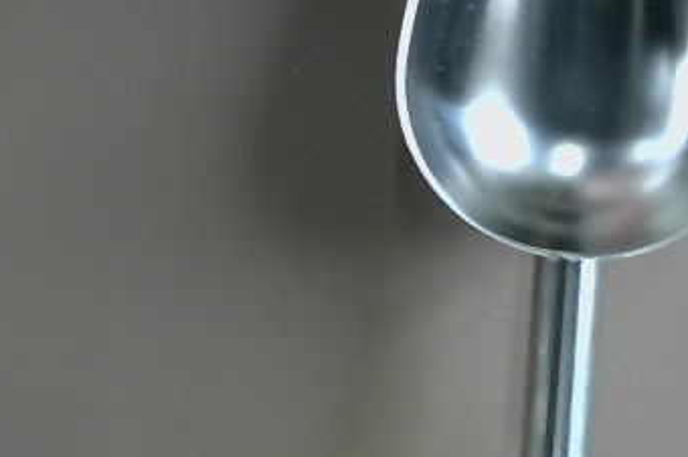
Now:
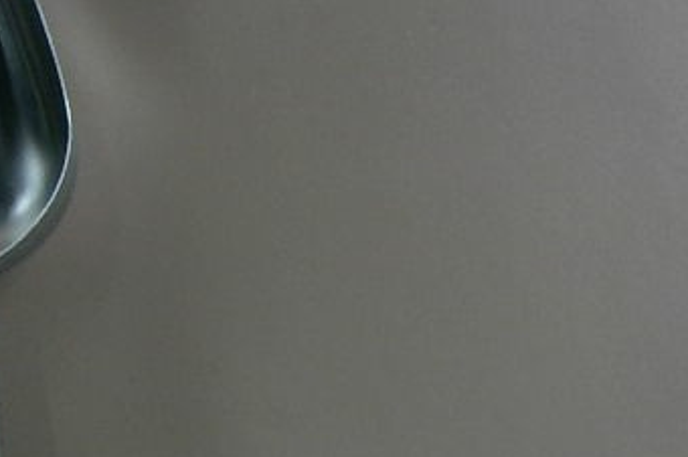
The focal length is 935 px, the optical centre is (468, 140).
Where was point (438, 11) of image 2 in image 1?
out of view
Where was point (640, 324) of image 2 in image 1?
out of view
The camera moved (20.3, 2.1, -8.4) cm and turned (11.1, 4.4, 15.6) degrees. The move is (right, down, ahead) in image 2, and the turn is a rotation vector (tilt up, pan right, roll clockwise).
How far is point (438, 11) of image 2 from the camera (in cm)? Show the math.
In image 1: out of view, so can't triangulate
Estimated depth: about 38.8 cm
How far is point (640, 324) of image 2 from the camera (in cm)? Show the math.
In image 1: out of view, so can't triangulate
Estimated depth: about 38.4 cm
